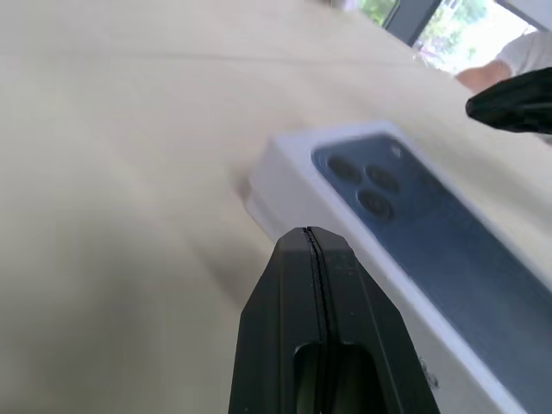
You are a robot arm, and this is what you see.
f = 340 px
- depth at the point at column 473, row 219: 15.8 cm
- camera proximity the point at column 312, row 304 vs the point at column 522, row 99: the point at column 312, row 304
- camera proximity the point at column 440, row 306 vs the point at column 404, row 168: the point at column 440, row 306
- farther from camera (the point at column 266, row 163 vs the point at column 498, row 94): the point at column 498, row 94
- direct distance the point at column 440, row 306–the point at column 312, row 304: 6.4 cm
